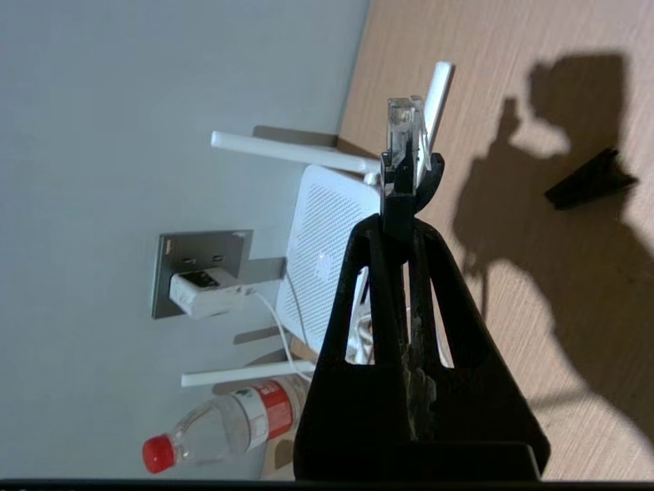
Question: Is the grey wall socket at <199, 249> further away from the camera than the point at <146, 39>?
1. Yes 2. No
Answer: 1. Yes

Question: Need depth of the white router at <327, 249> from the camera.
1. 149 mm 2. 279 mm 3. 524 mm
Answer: 3. 524 mm

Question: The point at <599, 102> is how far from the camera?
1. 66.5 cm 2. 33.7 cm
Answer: 2. 33.7 cm

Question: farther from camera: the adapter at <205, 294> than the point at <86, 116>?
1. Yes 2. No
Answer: 1. Yes

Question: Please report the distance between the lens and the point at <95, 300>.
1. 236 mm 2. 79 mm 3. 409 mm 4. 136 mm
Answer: 3. 409 mm

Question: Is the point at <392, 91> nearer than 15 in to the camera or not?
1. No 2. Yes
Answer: 1. No

